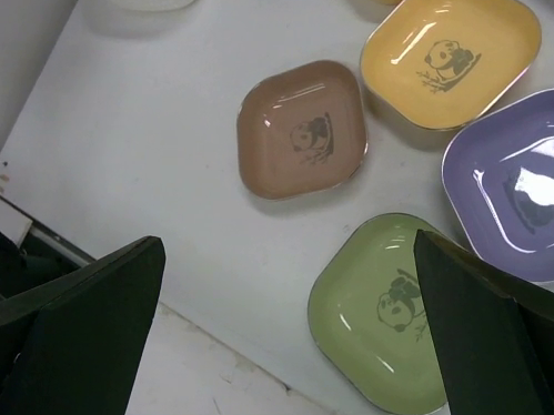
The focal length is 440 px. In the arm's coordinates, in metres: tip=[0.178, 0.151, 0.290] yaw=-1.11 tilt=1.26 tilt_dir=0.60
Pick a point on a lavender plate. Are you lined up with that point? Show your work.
Lavender plate: pixel (550, 178)
Going straight down, the gripper lands at: (429, 306)
Gap right in the image ≈ 0.111 m
Gap up in the image ≈ 0.097 m
Image right, in the arm's axes = (cos(yaw), sin(yaw)) = (cos(-1.11), sin(-1.11)) = (0.445, -0.896)
Image up, in the arm's axes = (-sin(yaw), cos(yaw)) = (0.896, 0.445)
Move = gap right × image right + gap up × image up = 0.111 × (0.445, -0.896) + 0.097 × (0.896, 0.445) = (0.136, -0.056) m
Target = tip + move = (0.178, 0.151) + (0.136, -0.056) = (0.314, 0.095) m
Distance to move = √(0.136² + (-0.056)²) = 0.147 m
Lined up (within 0.02 m)? 0.147 ≥ 0.02, so no
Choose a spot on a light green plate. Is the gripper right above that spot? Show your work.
Light green plate: pixel (364, 311)
Going straight down, the gripper lands at: (429, 306)
Gap right in the image ≈ -0.057 m
Gap up in the image ≈ -0.002 m
Image right, in the arm's axes = (cos(yaw), sin(yaw)) = (cos(-1.11), sin(-1.11)) = (0.445, -0.896)
Image up, in the arm's axes = (-sin(yaw), cos(yaw)) = (0.896, 0.445)
Move = gap right × image right + gap up × image up = -0.057 × (0.445, -0.896) + (-0.002) × (0.896, 0.445) = (-0.027, 0.050) m
Target = tip + move = (0.178, 0.151) + (-0.027, 0.050) = (0.151, 0.201) m
Distance to move = √((-0.027)² + 0.050²) = 0.057 m
Lined up (within 0.02 m)? 0.057 ≥ 0.02, so no
